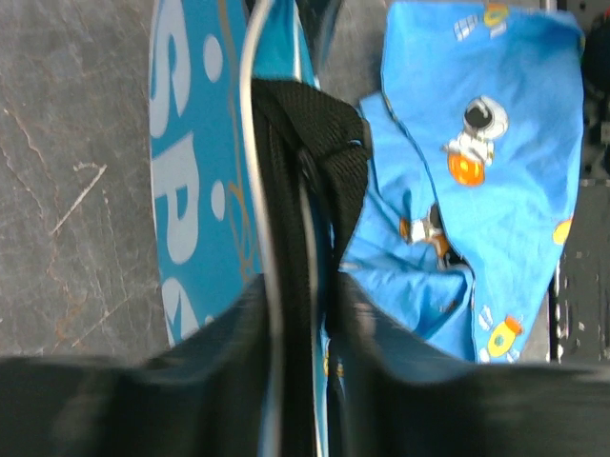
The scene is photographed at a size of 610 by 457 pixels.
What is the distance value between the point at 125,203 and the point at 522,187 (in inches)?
12.48

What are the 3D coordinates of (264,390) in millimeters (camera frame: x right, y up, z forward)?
(-11, -42, 107)

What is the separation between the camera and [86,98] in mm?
327

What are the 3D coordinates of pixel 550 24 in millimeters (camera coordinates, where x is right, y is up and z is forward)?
(201, 168, 333)

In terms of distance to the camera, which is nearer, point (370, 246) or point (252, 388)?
point (252, 388)

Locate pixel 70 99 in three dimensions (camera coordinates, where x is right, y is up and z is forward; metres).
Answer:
(-0.186, 0.102, 0.326)

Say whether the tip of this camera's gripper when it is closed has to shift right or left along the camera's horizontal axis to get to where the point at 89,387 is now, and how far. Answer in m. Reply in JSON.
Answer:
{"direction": "left", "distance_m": 0.017}

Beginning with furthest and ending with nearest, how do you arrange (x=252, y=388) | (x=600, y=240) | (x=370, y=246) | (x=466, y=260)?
(x=600, y=240), (x=370, y=246), (x=466, y=260), (x=252, y=388)

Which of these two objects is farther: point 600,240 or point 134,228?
point 600,240

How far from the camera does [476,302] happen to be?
1.035 feet

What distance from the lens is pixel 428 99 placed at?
1.110 feet

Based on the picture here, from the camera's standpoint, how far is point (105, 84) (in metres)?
0.328

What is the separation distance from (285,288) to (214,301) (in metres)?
0.106

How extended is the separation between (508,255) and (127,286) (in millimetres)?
305

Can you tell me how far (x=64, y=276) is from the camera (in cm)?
32.2

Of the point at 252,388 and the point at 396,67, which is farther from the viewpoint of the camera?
the point at 396,67

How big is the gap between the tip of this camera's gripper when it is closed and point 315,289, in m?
0.033

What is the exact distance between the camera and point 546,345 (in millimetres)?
351

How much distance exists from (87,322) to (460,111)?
34.5 cm

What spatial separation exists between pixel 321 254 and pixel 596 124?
35.0 centimetres

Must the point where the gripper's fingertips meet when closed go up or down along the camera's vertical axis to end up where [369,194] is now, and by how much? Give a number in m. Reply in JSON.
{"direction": "up", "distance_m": 0.045}

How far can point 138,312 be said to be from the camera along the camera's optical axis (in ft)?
1.069

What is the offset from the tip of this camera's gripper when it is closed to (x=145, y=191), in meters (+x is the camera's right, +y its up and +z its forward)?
(-0.127, 0.048, 0.180)

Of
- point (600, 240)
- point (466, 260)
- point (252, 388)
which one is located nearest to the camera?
point (252, 388)

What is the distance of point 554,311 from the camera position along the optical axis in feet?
1.155

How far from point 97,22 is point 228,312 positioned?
32.7 centimetres

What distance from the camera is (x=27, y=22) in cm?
32.5
